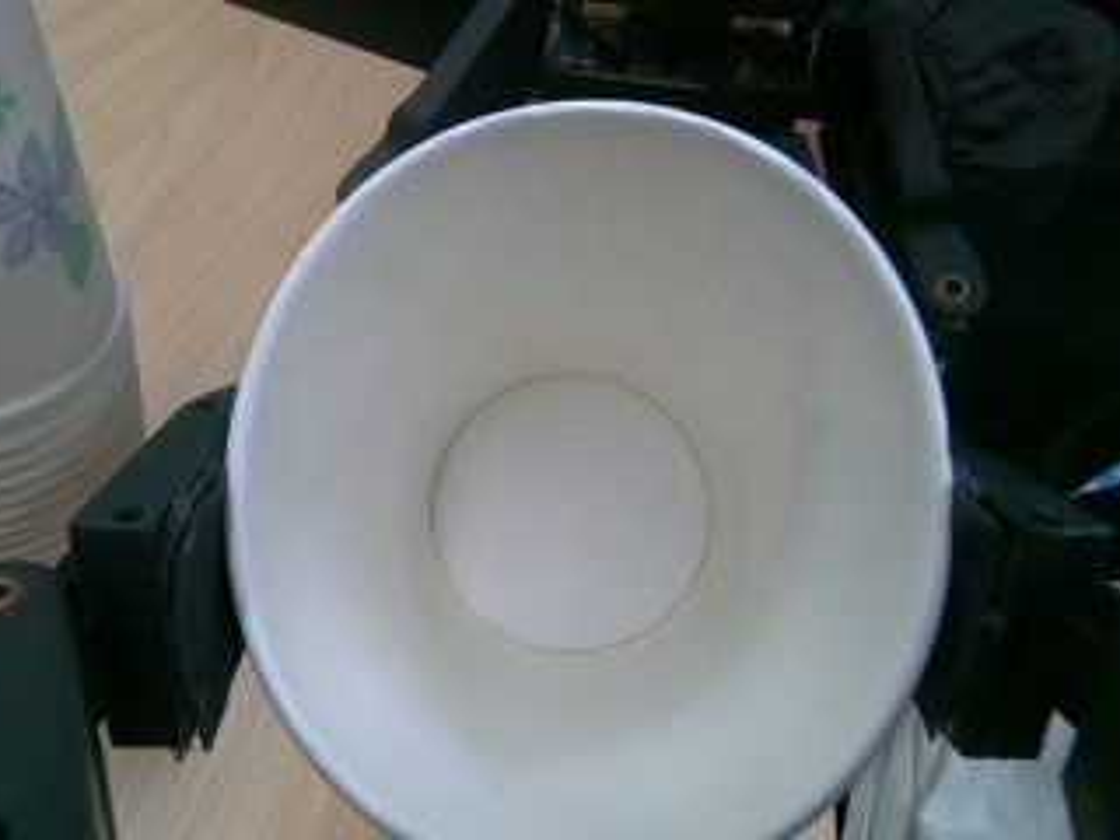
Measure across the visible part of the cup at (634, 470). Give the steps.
Real size ≈ 7.3 cm
Edge pixels: (229, 470), (946, 470)
Apparent size = 946 − 229 = 717 px
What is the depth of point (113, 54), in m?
0.417
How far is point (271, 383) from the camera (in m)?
0.083
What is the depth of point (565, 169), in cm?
8.6
